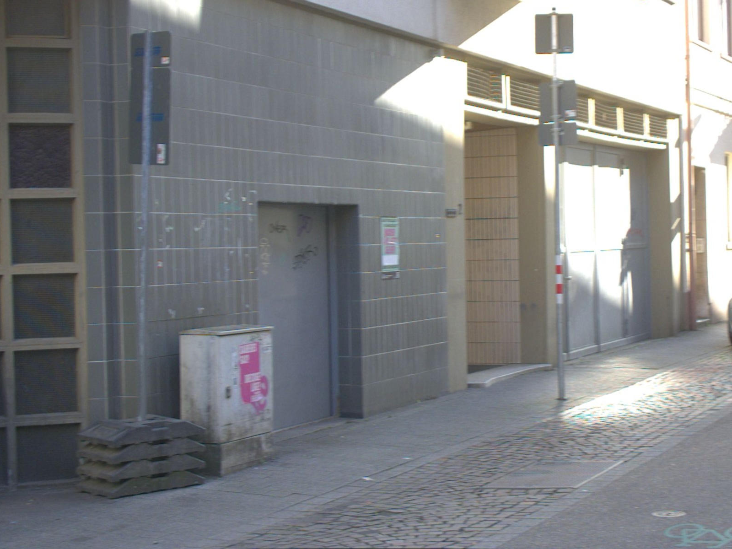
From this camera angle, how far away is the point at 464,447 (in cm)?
1268

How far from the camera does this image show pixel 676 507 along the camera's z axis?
9.11 m

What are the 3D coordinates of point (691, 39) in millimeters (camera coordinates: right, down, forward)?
(5241, -3762, 25280)

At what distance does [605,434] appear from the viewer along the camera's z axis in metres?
13.0

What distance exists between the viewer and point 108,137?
1060cm

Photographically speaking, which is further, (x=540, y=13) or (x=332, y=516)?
(x=540, y=13)

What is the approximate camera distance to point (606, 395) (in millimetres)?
16502

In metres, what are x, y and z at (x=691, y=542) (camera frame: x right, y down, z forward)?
(1.66, 1.36, 8.02)

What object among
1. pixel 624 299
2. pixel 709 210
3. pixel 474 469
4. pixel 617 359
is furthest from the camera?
pixel 709 210

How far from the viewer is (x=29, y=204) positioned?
1047 cm

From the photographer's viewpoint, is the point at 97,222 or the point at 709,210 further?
the point at 709,210

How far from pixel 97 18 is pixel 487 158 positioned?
945 cm

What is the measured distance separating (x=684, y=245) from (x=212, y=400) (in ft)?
51.5

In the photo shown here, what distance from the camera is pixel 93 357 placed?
10.6m

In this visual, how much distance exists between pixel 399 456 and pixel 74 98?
12.2ft

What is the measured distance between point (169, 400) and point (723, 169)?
1878 cm

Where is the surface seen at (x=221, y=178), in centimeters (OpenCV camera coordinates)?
(-107, -71, 1165)

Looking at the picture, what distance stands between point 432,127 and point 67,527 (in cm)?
722

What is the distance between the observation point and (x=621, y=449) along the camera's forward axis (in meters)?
11.9

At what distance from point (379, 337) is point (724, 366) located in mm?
6776

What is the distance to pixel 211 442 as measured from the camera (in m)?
10.9

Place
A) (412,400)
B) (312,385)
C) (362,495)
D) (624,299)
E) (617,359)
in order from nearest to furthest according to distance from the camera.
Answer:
(362,495)
(312,385)
(412,400)
(617,359)
(624,299)

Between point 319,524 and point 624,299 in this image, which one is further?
point 624,299
